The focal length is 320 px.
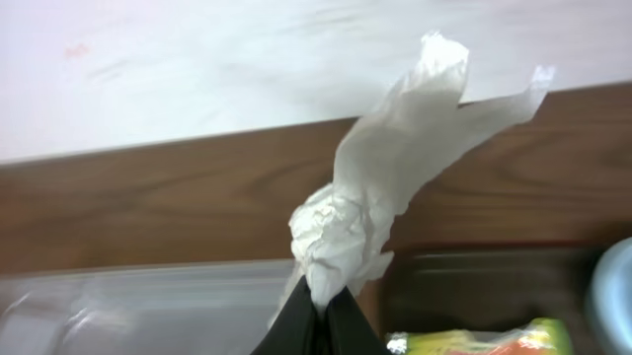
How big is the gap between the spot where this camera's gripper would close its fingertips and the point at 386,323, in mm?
228

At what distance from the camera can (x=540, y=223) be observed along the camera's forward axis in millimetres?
310

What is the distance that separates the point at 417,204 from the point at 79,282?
41.3cm

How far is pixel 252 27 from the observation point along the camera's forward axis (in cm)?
33.1

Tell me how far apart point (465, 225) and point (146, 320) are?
1.149 feet

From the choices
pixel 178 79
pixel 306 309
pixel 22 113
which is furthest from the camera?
pixel 22 113

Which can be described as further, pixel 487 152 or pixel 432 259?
pixel 487 152

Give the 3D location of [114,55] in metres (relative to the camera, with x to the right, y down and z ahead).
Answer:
(-0.237, -0.142, 0.367)

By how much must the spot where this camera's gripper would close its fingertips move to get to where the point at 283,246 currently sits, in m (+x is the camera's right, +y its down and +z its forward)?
(-0.037, 0.042, 0.262)

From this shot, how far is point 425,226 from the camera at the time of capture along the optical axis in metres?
0.335

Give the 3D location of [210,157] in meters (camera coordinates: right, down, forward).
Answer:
(-0.153, -0.030, 0.456)

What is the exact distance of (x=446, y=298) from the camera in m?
0.291

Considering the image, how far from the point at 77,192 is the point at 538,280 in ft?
1.944

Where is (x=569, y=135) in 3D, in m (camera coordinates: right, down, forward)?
(0.277, -0.047, 0.350)

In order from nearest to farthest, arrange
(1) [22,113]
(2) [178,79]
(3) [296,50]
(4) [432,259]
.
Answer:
(4) [432,259] < (3) [296,50] < (2) [178,79] < (1) [22,113]

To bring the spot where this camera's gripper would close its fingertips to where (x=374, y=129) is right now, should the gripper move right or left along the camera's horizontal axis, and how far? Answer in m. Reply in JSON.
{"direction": "right", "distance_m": 0.019}

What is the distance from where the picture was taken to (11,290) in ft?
1.324

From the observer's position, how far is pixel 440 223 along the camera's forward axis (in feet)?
1.090

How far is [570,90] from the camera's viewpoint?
1.251 feet

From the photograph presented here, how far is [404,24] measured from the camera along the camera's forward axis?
323 millimetres

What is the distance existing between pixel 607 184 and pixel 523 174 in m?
0.072

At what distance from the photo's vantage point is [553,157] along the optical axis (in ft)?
1.119

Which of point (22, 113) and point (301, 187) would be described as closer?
point (301, 187)

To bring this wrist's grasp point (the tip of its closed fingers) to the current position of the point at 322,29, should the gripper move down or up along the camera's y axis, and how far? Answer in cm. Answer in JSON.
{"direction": "up", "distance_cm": 18.8}

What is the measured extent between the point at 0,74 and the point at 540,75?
649mm

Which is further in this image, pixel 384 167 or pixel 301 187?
pixel 301 187

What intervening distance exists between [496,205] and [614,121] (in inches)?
6.60
